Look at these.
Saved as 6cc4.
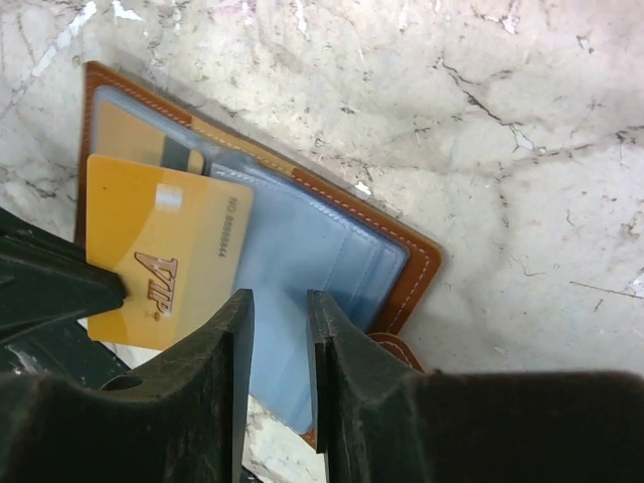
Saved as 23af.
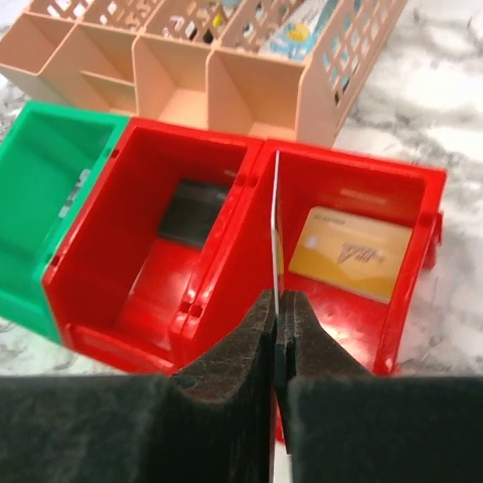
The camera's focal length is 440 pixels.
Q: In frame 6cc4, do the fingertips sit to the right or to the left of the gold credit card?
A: right
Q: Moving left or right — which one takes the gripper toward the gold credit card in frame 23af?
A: right
